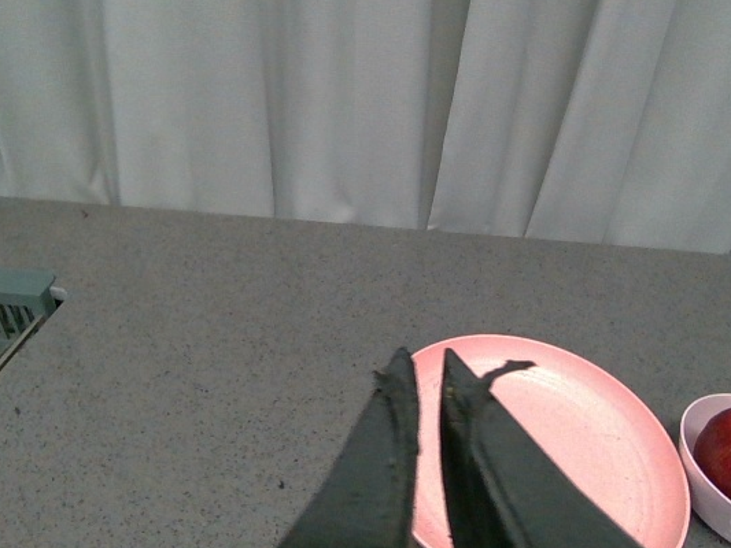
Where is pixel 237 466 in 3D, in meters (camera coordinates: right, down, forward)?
(-0.095, 0.143, 0.408)

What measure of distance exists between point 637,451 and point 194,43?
59.1cm

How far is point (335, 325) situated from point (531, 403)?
0.655 ft

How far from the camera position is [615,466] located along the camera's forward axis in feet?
1.377

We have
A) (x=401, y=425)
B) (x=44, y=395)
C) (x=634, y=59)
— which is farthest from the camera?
(x=634, y=59)

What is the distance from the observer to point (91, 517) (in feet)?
1.214

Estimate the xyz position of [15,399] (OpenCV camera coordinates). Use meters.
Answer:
(-0.289, 0.104, 0.451)

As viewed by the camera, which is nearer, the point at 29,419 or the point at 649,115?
the point at 29,419

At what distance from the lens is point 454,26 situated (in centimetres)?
58.5

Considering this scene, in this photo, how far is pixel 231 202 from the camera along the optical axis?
0.716 metres

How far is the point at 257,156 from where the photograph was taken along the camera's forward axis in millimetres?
676

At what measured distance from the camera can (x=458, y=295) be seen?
1.980 feet

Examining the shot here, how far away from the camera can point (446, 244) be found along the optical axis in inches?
27.33

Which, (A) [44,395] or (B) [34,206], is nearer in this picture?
(A) [44,395]

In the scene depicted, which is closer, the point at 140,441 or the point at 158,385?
the point at 140,441

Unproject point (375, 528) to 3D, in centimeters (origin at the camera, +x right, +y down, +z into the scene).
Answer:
(0.1, 2.8, 6.1)

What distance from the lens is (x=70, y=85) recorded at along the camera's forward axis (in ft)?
2.144

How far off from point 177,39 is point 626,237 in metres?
0.601

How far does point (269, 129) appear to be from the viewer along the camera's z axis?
0.663 metres

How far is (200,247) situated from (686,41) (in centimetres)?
58.6

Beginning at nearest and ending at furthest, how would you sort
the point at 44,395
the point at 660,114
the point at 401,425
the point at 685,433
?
the point at 401,425, the point at 685,433, the point at 44,395, the point at 660,114

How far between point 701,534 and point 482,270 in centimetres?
34.0

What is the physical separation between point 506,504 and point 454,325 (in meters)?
0.500
